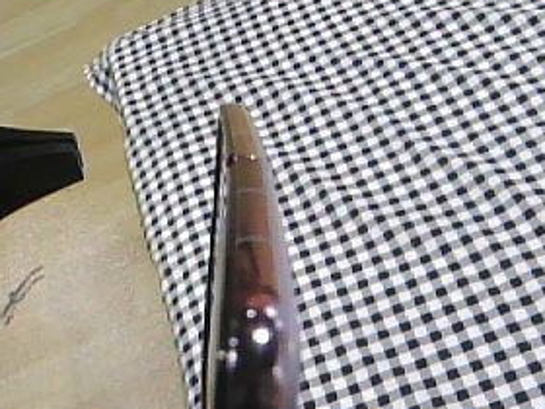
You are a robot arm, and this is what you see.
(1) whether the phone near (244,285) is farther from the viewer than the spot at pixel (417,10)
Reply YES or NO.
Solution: NO
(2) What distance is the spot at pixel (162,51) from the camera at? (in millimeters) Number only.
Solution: 1245
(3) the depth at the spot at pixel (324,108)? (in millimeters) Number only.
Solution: 1047
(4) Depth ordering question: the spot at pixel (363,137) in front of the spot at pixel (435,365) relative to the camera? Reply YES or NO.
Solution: NO
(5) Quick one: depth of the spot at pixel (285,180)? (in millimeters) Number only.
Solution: 988
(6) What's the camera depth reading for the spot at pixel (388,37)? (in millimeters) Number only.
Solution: 1096
